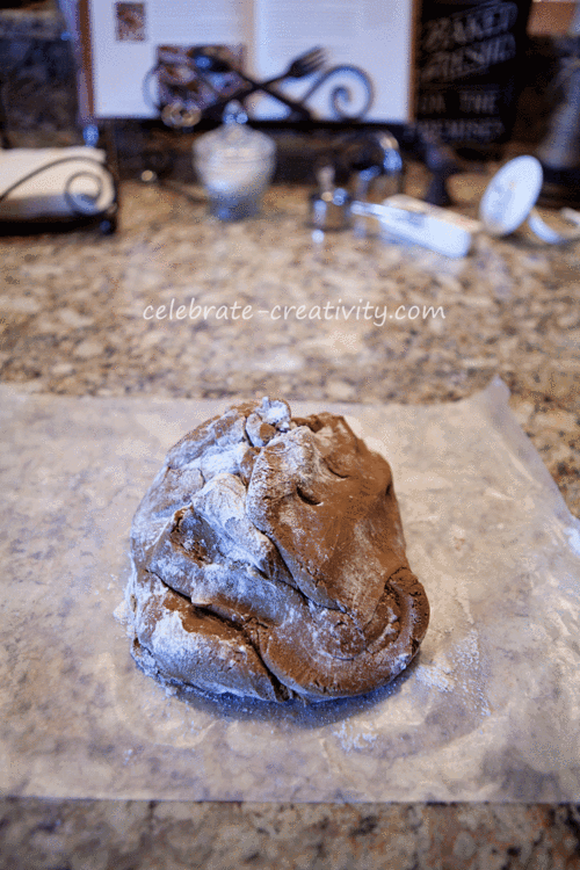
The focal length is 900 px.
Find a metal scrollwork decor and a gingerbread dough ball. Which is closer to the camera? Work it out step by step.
Metal scrollwork decor: pixel (227, 82), depth ≈ 89.6 cm
Gingerbread dough ball: pixel (274, 563), depth ≈ 49.5 cm
Compare the depths: 49.5 < 89.6
Closer: gingerbread dough ball
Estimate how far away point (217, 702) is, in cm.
49.6
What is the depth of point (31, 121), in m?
0.985
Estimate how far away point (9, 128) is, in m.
0.988
